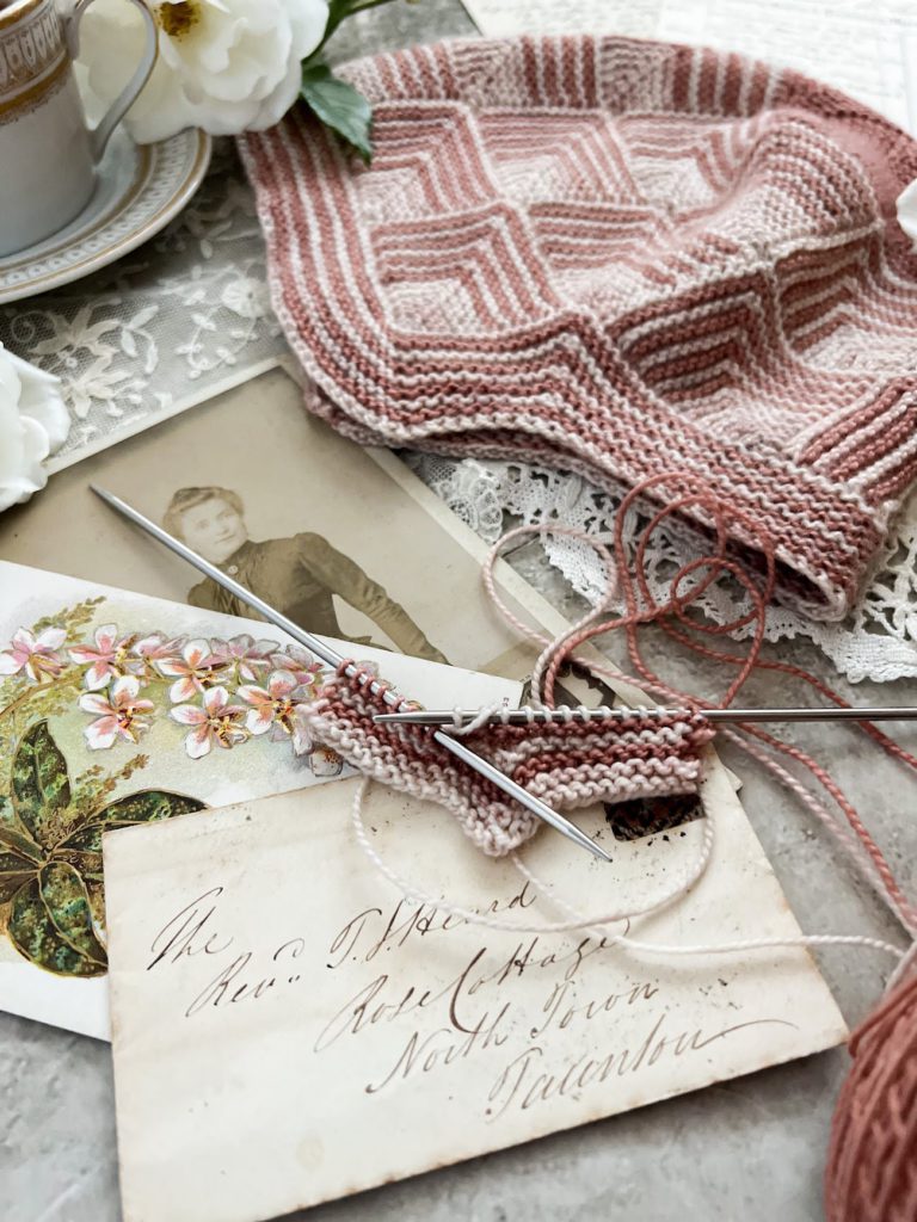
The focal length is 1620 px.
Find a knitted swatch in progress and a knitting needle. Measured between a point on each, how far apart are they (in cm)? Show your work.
Knitted swatch in progress: at (515, 754), depth: about 32.0 cm
Knitting needle: at (350, 671), depth: about 32.6 cm
Difference across the image: about 3.7 cm
Depth difference = 32.6 - 32.0 = 0.6 cm
Distance = sqrt(difference across the image^2 + depth difference^2) = sqrt(3.7^2 + 0.6^2) = 3.7 cm
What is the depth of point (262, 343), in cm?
39.1
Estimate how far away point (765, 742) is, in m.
0.329
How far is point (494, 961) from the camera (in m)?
0.305
